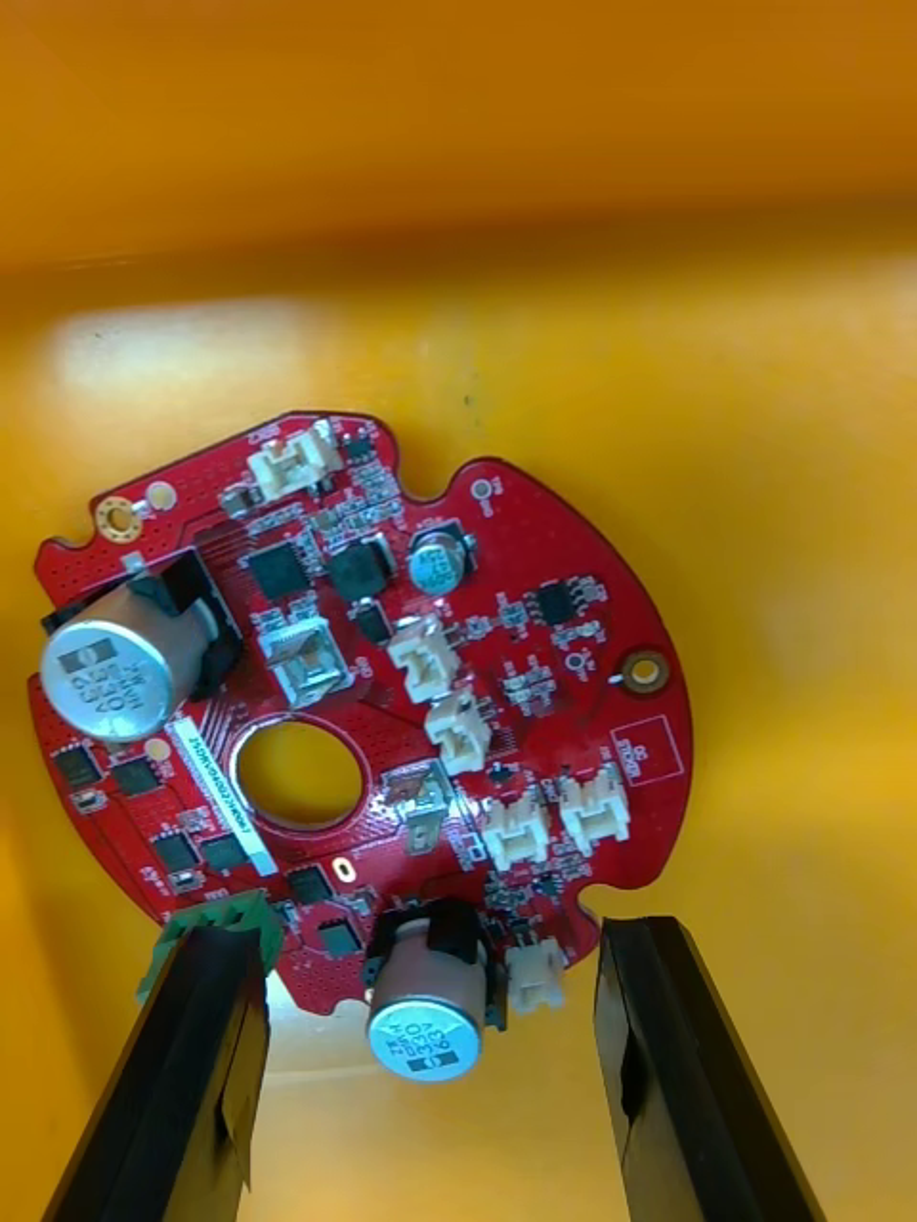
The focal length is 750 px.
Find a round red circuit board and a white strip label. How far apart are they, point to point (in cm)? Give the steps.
Round red circuit board: at (365, 724), depth ~ 10.1 cm
White strip label: at (222, 795), depth ~ 10.8 cm
Offset in the image plane ~ 2.4 cm
Depth offset = 10.8 - 10.1 = 0.7 cm
Total distance = sqrt(offset in the image plane**2 + depth offset**2) = sqrt(2.4**2 + 0.7**2) = 2.5 cm
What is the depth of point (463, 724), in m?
0.09
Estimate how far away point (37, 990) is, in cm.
12.1
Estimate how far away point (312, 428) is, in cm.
8.9
